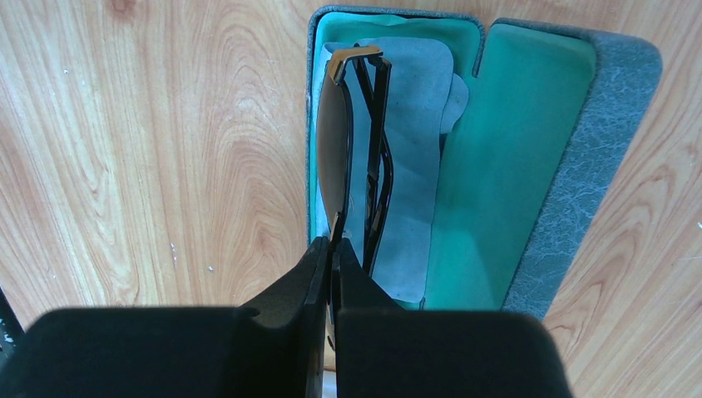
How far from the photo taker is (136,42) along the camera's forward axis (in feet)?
0.498

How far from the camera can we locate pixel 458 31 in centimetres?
13.4

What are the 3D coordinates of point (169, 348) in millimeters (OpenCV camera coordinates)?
(-16, 13, 31)

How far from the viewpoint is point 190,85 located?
0.528ft

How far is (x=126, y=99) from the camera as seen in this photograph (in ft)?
0.540

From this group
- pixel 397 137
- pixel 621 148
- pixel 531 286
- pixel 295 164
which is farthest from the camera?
pixel 295 164

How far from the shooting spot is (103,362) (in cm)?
3.0

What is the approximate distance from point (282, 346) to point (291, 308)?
0.096ft

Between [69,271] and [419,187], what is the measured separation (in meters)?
0.221

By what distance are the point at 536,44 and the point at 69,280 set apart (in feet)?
0.912

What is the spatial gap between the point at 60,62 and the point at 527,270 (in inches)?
8.08

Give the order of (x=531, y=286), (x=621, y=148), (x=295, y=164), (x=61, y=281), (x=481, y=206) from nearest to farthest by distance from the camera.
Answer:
1. (x=621, y=148)
2. (x=531, y=286)
3. (x=481, y=206)
4. (x=295, y=164)
5. (x=61, y=281)

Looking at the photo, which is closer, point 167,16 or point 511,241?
point 511,241

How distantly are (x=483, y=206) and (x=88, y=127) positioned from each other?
18.5 cm

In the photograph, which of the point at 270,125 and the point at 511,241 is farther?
the point at 270,125

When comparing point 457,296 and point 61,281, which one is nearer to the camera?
point 457,296

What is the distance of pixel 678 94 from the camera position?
0.520 ft

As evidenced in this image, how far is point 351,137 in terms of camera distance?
0.126 metres

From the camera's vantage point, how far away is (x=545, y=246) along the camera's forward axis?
99 millimetres

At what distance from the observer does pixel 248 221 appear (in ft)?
0.650

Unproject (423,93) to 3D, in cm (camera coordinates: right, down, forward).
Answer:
(3.0, -4.3, 14.6)

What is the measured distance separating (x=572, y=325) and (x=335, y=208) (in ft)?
0.648

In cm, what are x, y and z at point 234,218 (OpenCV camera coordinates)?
(-6.4, 1.1, 19.7)
